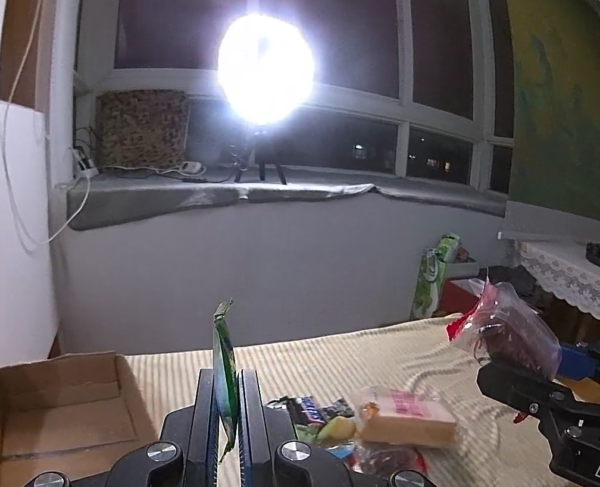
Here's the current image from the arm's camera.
The distance separating the surface at (71, 157) and the surface at (184, 128) is roughly 0.576 meters.
Measured point to point, the surface at (52, 74) and the surface at (283, 155) are 1.149 meters apart.
From where the picture was taken, the surface at (52, 74) is about 0.634 meters away.
The range from the camera to the surface at (71, 157) is 0.904 meters.
The camera sees the surface at (21, 234) at a depth of 0.506 meters.
The range from the camera to the surface at (439, 357) is 0.534 meters.
Measured from the camera, the surface at (283, 155) is 1.685 meters away.
